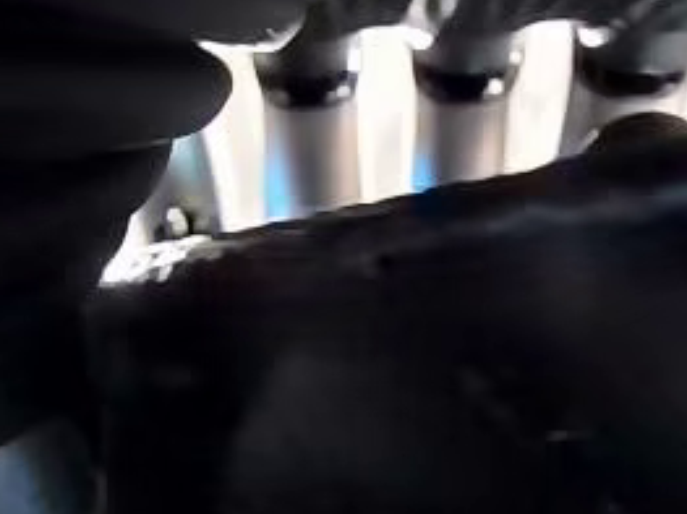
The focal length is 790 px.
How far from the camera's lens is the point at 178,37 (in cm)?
6.6

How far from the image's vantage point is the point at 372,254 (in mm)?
66

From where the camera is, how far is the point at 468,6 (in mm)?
103

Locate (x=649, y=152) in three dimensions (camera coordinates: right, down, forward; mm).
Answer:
(20, -7, 52)

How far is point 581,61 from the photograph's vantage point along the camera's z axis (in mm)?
136

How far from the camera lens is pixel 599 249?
0.05 m

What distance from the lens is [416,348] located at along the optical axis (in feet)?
0.21

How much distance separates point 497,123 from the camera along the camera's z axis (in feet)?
0.46

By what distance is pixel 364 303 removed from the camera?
67 mm

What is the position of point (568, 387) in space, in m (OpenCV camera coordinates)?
(0.016, 0.009, 0.056)

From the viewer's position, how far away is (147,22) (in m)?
0.06

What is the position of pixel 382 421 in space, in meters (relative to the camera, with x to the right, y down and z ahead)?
(0.003, 0.015, 0.068)
